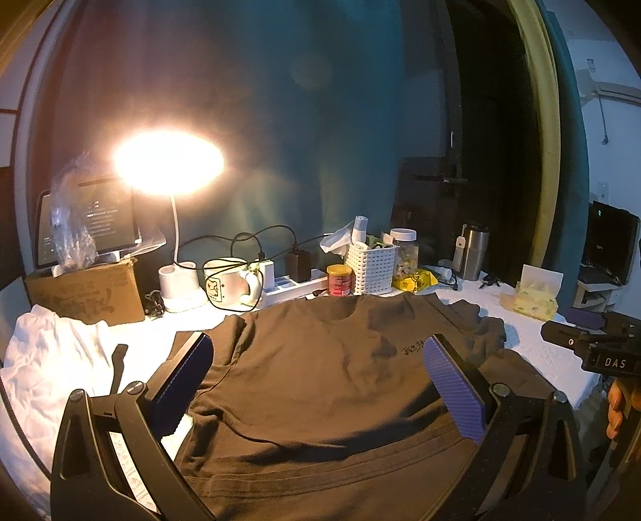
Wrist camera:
The mug at (224, 280) and pixel (481, 120) sit about ninety-seven centimetres from each other.
From the lens, the power strip at (296, 288) is about fifty-four centimetres away.
The direct distance between the lit desk lamp at (168, 160) and the dark brown T-shirt at (321, 372) works out to forty-one centimetres.
Relative to the camera, pixel (154, 312) sits at a depth of forty centimetres.
Ranking the mug at (224, 280) and the dark brown T-shirt at (321, 372) by depth, the farther comes out as the mug.
